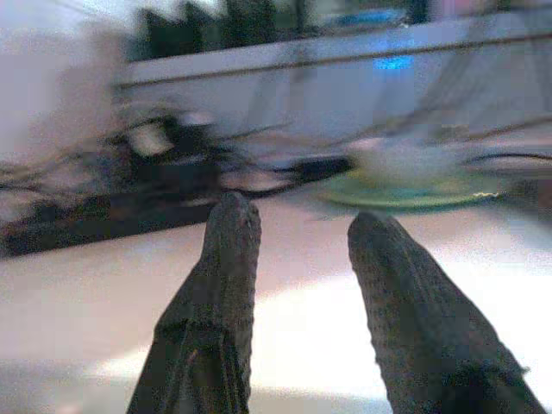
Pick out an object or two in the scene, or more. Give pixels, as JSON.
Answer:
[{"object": "green plate", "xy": [405, 191]}, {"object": "pale bowl", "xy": [405, 159]}]

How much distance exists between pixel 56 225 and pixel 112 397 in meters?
0.273

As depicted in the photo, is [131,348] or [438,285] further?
[131,348]

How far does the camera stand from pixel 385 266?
0.249 ft

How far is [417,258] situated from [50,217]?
43.6cm

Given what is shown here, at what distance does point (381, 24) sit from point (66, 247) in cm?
54.3

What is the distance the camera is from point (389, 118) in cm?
62.0

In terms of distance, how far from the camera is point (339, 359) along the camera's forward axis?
0.190 m

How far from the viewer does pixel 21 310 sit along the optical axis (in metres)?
0.275

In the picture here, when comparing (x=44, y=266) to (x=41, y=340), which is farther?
(x=44, y=266)

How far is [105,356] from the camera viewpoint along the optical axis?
0.704 feet

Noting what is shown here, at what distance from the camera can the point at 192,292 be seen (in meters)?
0.067

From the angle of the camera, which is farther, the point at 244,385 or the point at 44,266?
the point at 44,266

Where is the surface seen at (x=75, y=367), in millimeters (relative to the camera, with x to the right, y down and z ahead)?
(-122, 94, 208)

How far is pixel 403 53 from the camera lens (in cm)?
58.1

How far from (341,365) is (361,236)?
118 mm

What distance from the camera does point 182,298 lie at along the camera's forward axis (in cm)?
6.7

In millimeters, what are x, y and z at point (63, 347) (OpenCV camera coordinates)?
(-141, 89, 226)
